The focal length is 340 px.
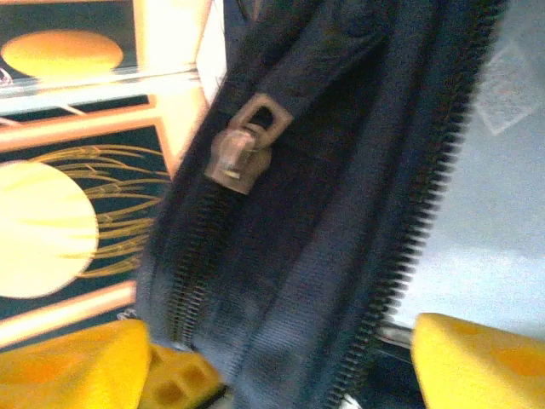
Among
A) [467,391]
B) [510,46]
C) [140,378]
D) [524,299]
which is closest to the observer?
[467,391]

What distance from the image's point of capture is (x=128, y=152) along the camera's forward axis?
27.52 inches

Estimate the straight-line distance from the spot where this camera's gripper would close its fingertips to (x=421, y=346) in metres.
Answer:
0.038

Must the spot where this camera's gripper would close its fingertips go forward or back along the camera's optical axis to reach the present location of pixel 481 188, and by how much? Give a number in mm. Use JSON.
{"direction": "forward", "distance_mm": 96}

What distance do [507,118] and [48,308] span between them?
0.757 meters

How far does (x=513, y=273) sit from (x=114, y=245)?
675 millimetres

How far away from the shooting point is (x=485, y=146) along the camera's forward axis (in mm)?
180

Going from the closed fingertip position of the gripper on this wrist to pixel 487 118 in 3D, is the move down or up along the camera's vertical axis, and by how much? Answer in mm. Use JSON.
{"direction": "up", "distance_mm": 81}

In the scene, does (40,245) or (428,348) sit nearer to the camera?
(428,348)

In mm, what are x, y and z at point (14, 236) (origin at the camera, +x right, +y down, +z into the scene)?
(-484, 53, 624)

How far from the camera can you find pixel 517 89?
15.9 centimetres

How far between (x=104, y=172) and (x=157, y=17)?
0.320 meters

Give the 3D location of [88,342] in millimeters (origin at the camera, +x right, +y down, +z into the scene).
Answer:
(-41, 30, 74)

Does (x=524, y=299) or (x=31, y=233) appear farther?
(x=31, y=233)

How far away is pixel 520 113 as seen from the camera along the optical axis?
160mm

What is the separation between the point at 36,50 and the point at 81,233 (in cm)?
32.8

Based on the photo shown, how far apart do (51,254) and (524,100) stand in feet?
2.441

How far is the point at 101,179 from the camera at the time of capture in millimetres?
680

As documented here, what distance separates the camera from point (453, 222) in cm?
21.3

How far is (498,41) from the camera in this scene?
160 mm

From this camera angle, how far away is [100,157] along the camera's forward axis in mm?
681

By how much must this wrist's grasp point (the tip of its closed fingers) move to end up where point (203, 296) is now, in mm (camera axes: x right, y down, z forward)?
(-28, -2, 32)

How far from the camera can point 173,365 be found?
148 mm

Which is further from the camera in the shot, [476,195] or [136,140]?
[136,140]

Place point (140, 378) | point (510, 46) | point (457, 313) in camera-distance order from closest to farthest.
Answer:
point (140, 378), point (510, 46), point (457, 313)

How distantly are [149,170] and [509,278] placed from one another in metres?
0.665

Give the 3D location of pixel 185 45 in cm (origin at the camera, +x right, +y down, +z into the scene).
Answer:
(-16.4, -30.7, 63.1)
